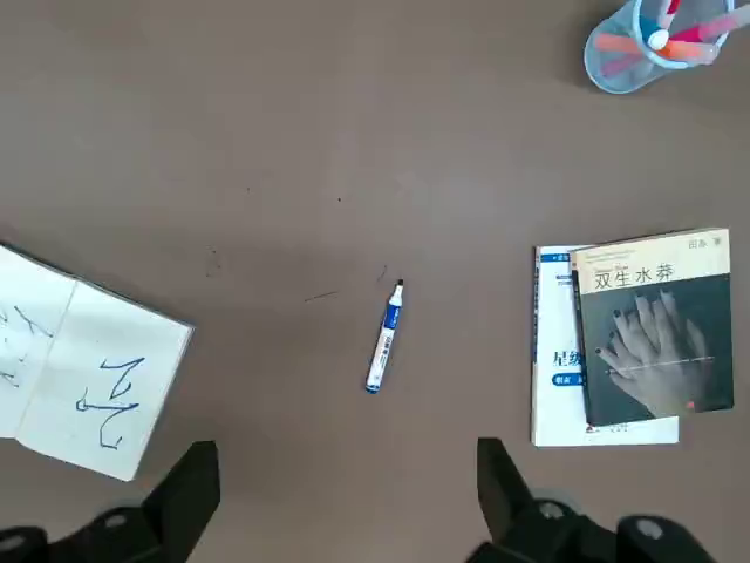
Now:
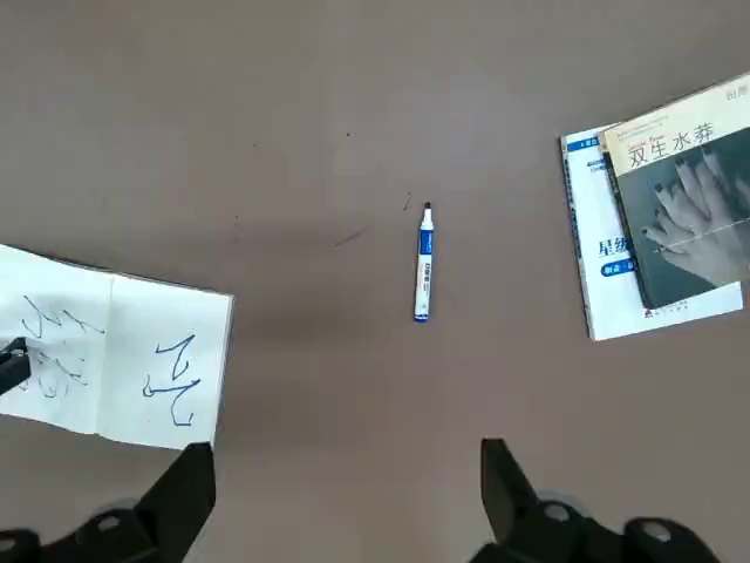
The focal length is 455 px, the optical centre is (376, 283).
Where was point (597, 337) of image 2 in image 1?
[538, 442]
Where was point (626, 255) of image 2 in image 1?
[578, 369]
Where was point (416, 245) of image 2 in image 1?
[382, 317]
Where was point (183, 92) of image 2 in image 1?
[192, 125]
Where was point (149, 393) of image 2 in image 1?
[82, 407]
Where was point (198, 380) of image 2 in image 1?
[136, 404]
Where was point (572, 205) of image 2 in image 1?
[536, 312]
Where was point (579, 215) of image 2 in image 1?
[540, 322]
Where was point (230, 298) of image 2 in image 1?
[190, 329]
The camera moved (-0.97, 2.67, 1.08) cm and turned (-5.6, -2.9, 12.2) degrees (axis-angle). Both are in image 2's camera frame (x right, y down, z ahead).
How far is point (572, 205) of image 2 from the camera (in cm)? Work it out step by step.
In image 1: (536, 312)
Lens distortion: small
Corrected for the turn = (536, 312) rotated by (5.6, 2.9, -12.2) degrees = (560, 230)
Parallax in y = 230 - 205 = 25 px
Pixels from centre = 230 - 283 = -53 px
Depth = (focal length * move down - pixels from centre * move ahead) / parallax = (455 * 2.67 - (-53) * 1.08) / 25 = (1214.85 - (-57.24)) / 25 = 1272.09 / 25 = 50.9 cm
